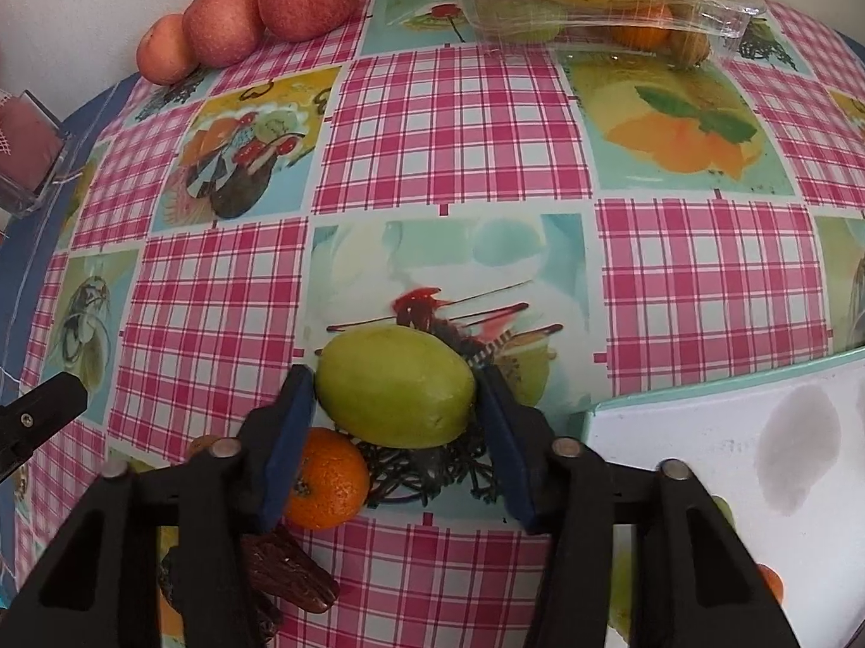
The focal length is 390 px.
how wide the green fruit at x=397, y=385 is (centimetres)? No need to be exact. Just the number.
5
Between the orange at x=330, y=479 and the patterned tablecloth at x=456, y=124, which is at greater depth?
patterned tablecloth
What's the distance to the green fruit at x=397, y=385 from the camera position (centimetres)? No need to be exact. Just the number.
10
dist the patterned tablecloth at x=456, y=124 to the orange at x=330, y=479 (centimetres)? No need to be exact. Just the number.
16
